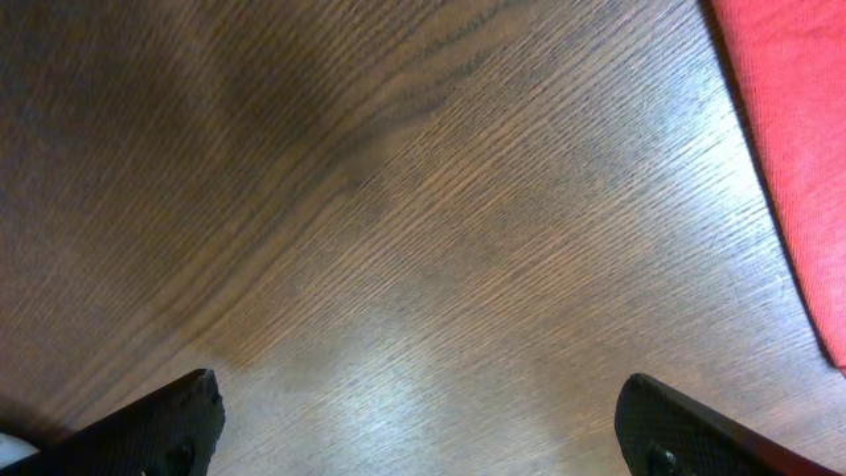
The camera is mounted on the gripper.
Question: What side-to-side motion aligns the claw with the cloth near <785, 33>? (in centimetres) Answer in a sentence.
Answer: The TCP must translate sideways to align with the cloth near <785, 33>, by 10.7 cm to the right.

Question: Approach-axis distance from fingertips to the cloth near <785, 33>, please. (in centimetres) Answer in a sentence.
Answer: To be level with the cloth near <785, 33>, the gripper must still advance 6.6 cm.

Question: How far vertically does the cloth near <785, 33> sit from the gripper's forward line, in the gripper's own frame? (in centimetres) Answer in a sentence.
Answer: The vertical component of the cloth near <785, 33>'s offset from the gripper axis, in the wrist image, is 7.3 cm up.

